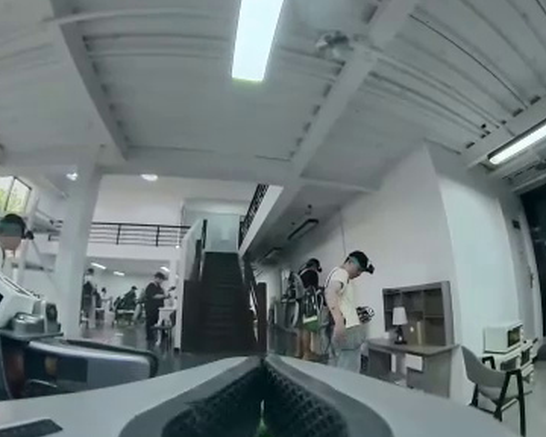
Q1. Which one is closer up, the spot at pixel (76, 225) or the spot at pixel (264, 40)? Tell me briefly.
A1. Closer: the spot at pixel (264, 40)

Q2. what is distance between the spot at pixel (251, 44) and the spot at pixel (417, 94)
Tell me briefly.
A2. That's roughly 1.81 m.

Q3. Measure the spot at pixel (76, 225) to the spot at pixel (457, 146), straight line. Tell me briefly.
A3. ~4.95 m

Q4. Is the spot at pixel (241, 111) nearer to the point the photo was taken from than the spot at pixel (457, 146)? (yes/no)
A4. yes

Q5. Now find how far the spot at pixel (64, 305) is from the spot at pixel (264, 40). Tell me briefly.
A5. They're about 3.06 m apart.

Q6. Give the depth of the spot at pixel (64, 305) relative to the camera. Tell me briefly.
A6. I'd estimate 1.84 m.

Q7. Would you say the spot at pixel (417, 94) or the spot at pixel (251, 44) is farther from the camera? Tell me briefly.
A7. My answer is the spot at pixel (417, 94).

